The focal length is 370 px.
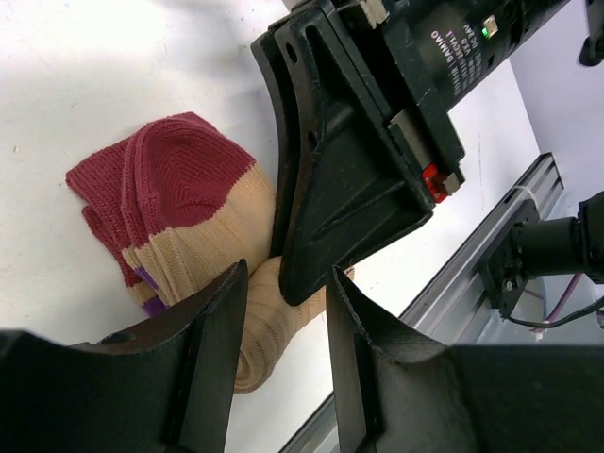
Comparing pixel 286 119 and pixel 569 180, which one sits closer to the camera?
pixel 286 119

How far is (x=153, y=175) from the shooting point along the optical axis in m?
0.157

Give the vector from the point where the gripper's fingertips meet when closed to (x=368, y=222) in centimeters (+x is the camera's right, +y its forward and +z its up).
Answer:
(3.8, 2.3, 2.1)

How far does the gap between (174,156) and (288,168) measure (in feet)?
0.172

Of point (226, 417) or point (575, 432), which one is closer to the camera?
point (575, 432)

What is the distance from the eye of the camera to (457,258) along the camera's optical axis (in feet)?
1.173

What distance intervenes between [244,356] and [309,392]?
3.16 inches

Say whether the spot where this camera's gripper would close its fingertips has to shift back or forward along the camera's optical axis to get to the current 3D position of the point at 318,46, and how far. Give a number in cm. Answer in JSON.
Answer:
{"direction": "back", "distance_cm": 2.0}

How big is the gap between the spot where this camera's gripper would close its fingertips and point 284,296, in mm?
24

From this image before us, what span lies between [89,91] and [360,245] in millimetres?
144

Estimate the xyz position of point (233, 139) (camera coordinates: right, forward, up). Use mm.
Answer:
(-39, 213, 52)

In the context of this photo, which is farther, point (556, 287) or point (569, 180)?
point (569, 180)

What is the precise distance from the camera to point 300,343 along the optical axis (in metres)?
0.220

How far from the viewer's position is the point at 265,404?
198 mm

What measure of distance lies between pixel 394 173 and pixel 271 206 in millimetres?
63

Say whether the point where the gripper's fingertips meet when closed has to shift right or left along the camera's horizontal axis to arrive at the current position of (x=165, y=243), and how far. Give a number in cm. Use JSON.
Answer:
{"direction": "left", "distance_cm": 4.9}

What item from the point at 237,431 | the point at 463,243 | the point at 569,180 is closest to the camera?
the point at 237,431

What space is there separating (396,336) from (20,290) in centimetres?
14.0

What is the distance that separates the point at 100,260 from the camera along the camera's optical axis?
15.8cm

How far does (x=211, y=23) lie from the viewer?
21.7cm

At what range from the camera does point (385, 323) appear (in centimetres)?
8.9

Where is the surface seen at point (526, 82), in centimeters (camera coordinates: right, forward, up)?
(36.7, 59.4, 23.8)

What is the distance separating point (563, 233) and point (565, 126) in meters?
0.307

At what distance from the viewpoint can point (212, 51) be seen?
0.704ft

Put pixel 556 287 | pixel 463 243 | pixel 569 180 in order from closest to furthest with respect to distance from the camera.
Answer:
pixel 463 243 < pixel 556 287 < pixel 569 180

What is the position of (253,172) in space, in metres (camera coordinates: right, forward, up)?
(-0.023, 0.183, 0.028)

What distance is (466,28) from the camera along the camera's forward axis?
15.0 centimetres
